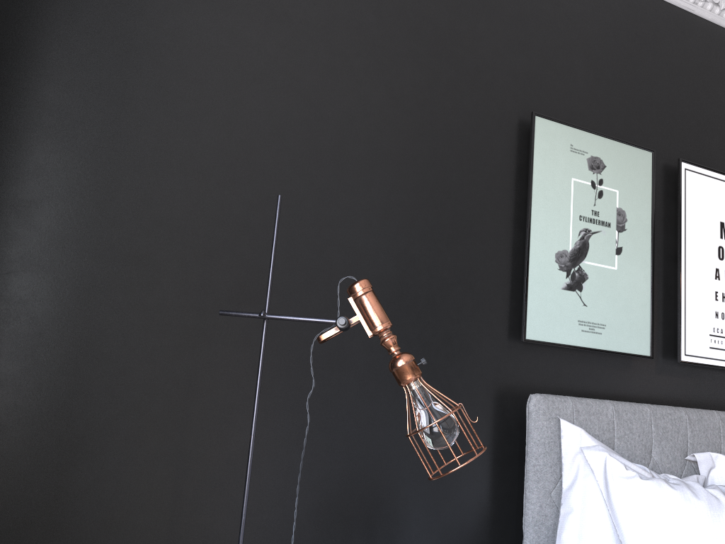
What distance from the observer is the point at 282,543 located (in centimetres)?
227

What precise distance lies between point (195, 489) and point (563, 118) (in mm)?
2364

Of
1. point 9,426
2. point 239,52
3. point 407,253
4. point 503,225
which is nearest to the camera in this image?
point 9,426

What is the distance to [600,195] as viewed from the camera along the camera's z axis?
10.0 ft

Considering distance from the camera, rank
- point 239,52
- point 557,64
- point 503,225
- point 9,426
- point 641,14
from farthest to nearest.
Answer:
1. point 641,14
2. point 557,64
3. point 503,225
4. point 239,52
5. point 9,426

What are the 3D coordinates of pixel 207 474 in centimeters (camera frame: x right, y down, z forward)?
(-54, 66, 219)

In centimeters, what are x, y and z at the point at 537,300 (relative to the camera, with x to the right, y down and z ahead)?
(79, 7, 282)

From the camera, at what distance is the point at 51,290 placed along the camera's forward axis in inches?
81.0

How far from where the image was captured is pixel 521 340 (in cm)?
276

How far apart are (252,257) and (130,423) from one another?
28.3 inches

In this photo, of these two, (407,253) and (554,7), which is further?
(554,7)

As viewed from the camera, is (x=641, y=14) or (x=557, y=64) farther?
(x=641, y=14)

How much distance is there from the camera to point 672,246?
329 centimetres

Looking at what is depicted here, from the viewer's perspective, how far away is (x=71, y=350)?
2060 mm

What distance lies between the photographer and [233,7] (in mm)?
2432

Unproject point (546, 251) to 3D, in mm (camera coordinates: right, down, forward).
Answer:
(840, -153, 2872)

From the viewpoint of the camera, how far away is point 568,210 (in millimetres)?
2957

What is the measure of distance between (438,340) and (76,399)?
4.58 ft

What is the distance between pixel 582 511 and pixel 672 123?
7.09ft

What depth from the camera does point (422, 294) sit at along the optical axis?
2.63m

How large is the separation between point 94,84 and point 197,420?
1225mm

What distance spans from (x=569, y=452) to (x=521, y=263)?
0.85 m

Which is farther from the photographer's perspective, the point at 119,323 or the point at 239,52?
the point at 239,52
